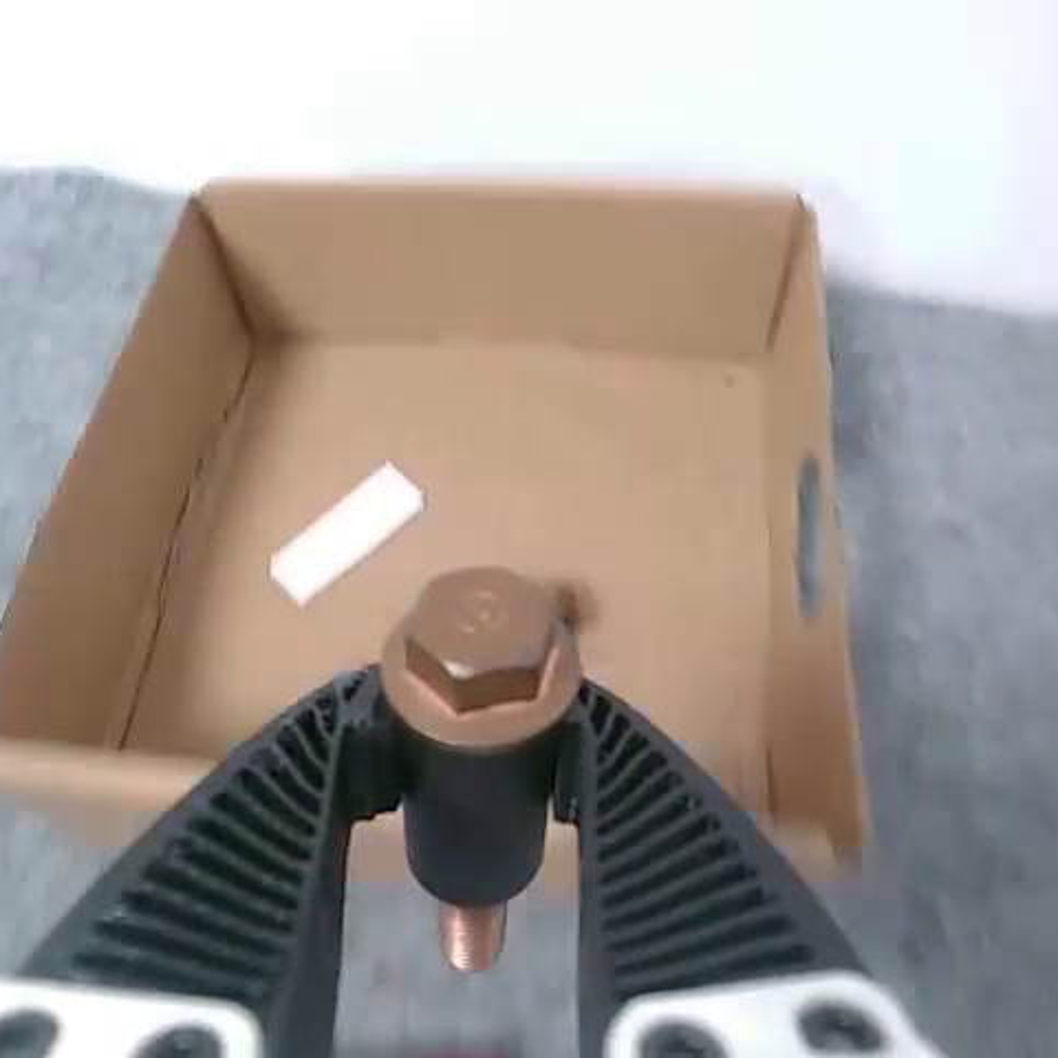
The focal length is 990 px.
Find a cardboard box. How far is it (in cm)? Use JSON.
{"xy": [589, 364], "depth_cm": 35.0}
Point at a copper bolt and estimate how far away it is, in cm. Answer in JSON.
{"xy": [472, 931], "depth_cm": 13.8}
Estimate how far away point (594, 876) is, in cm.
9.5
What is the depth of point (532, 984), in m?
0.247
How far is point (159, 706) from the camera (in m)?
0.287
